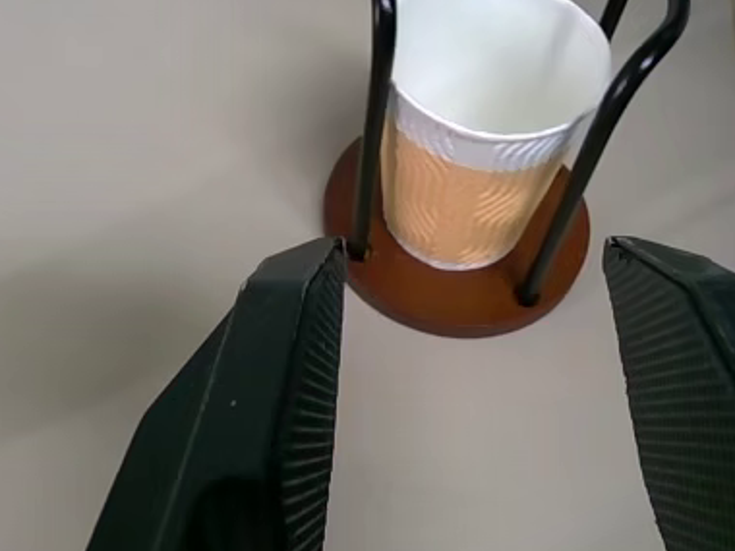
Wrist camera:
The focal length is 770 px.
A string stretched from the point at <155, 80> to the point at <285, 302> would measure 28.4 cm.
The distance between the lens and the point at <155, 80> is 33.4 cm.
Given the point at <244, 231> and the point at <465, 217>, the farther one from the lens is the point at <244, 231>.
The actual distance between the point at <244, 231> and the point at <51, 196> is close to 7.8 cm.
